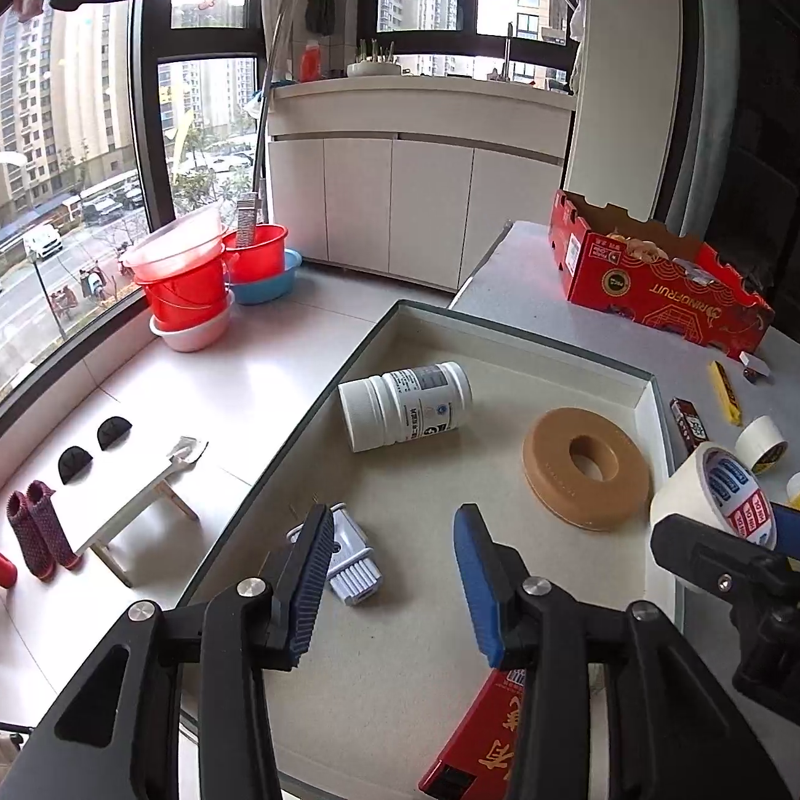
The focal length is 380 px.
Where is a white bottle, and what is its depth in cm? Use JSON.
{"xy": [424, 401], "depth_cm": 19.9}
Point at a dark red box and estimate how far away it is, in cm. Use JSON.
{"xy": [488, 728], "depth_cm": 10.3}
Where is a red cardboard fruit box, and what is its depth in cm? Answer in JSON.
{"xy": [690, 295], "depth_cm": 30.8}
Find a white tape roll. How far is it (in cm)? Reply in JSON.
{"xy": [690, 490], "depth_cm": 9.4}
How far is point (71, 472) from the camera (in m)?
0.560
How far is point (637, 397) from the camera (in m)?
0.246
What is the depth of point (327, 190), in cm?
124.4
